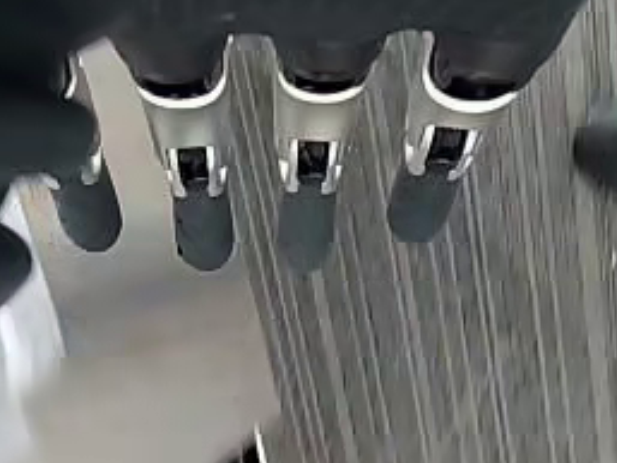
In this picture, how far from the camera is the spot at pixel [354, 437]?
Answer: Somewhere near 75.8 centimetres.
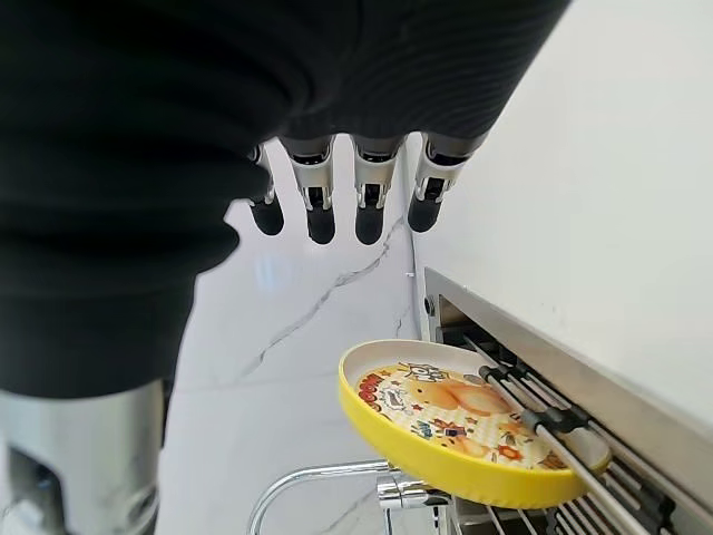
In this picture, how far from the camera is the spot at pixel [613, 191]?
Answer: Somewhere near 14.1 centimetres.
